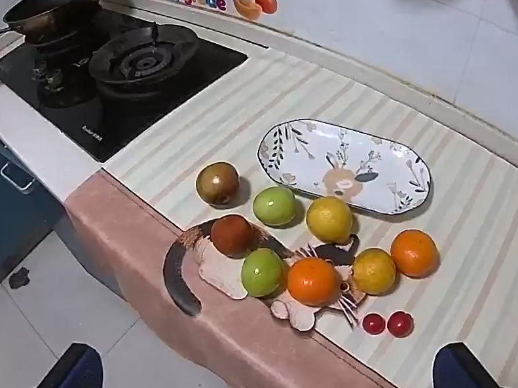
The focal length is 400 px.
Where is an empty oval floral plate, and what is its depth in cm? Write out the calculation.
Location: (344, 165)
Endpoints: (259, 143), (431, 190)
Size in the image = √((431 − 259)² + (190 − 143)²) = 178 px
True size ≈ 28.7 cm
Distance from the camera = focal length × true size / size in the image = 400 × 28.7 / 178 = 64.5 cm
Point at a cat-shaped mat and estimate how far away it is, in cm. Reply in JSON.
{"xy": [225, 271], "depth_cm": 55.2}
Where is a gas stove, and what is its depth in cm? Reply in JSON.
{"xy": [124, 78], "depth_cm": 78.1}
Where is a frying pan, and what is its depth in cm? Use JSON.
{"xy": [55, 10], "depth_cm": 80.1}
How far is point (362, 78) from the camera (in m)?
0.767
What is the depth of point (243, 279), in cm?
51.0
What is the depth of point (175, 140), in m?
0.701
